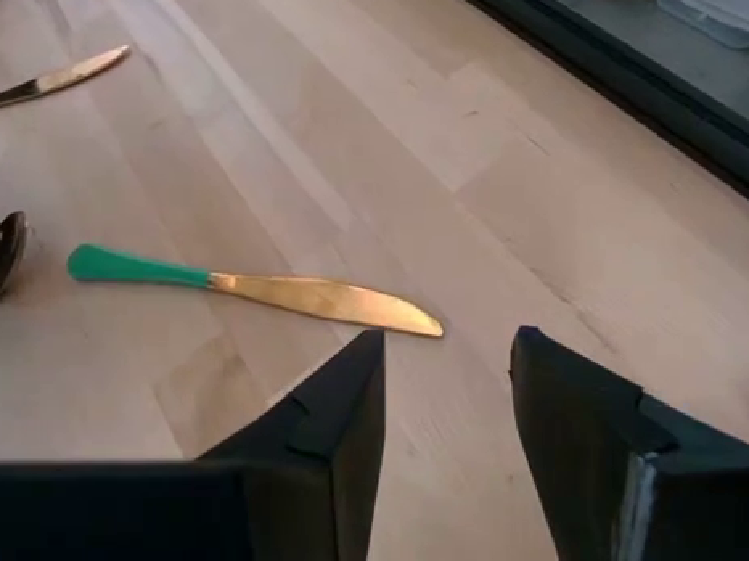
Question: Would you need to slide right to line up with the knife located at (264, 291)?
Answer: no

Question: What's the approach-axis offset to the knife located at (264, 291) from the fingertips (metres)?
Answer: 0.160 metres along the approach axis.

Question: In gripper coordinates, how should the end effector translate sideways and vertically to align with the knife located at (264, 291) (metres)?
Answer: You'd move 0.082 metres to the left and 0.052 metres down.

